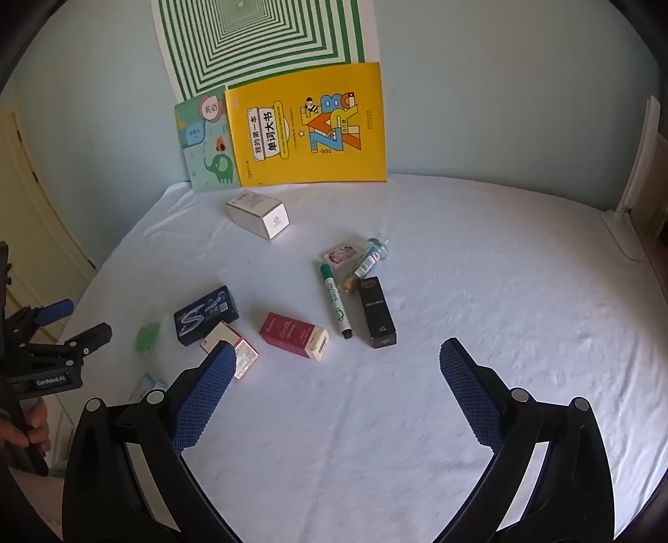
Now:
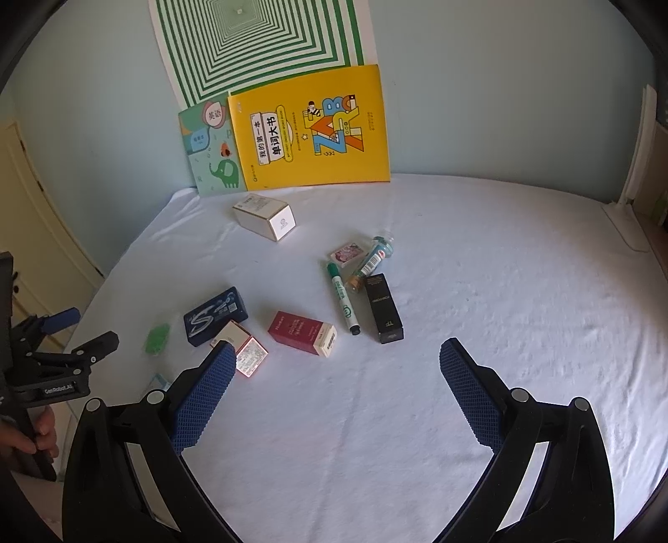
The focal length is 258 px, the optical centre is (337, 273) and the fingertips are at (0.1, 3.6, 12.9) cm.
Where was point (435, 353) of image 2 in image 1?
[432, 355]
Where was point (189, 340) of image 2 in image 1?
[179, 339]
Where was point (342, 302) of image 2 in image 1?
[334, 304]
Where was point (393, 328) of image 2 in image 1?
[386, 333]
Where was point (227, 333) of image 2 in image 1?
[217, 335]
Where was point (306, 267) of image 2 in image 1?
[299, 267]
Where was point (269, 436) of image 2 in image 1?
[260, 439]
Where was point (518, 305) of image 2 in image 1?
[513, 314]
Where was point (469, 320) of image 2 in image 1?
[463, 327]
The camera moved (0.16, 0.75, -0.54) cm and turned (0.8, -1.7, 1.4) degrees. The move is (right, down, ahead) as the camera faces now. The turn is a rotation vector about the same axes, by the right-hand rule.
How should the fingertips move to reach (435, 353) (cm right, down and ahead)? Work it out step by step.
Match in image 1: (432, 355)
Lens distortion: small
Without the rotation = (432, 355) rotated by (-0.8, 1.7, -1.4) degrees = (443, 357)
Parallax in x = 443 − 435 = 8 px, too small to triangulate
Depth ≈ 24.3 cm
Right of the camera ≈ 10.2 cm
Down from the camera ≈ 8.2 cm
From the fingertips = (right, down, depth) − fingertips = (10.2, 8.2, 24.3) − (0.1, 3.6, 12.9) = (10.1, 4.6, 11.4) cm
Would the fingertips close on that exact spot? no
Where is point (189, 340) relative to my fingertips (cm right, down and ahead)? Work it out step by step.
Match in image 1: (179, 339)
Lens distortion: too large to triangulate
Depth ≈ 29.3 cm
Right of the camera ≈ -19.6 cm
Down from the camera ≈ 8.8 cm
From the fingertips = (right, down, depth) − fingertips = (-19.6, 8.8, 29.3) − (0.1, 3.6, 12.9) = (-19.7, 5.2, 16.4) cm
Would the fingertips close on that exact spot? no
